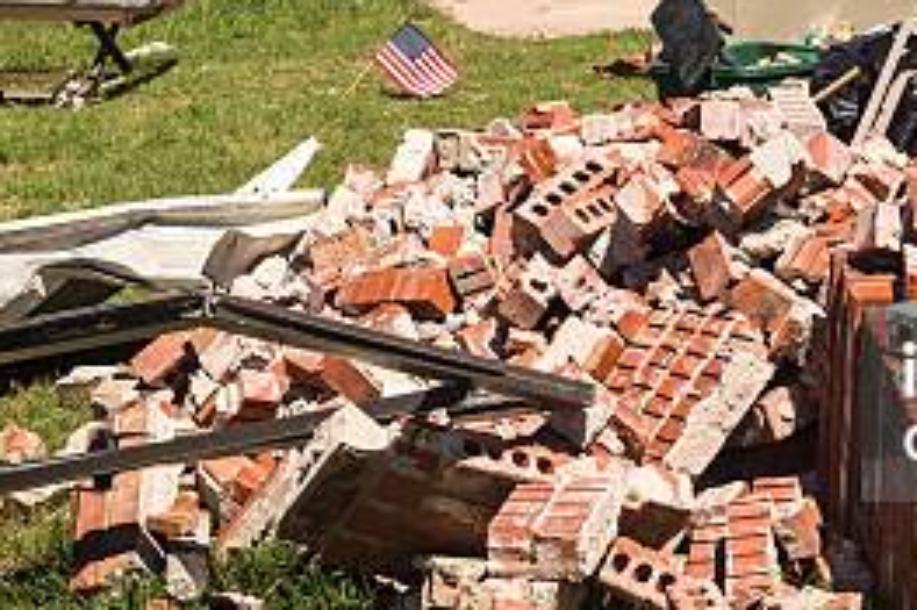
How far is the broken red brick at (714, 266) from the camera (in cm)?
600.4
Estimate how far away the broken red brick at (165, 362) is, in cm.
651.6
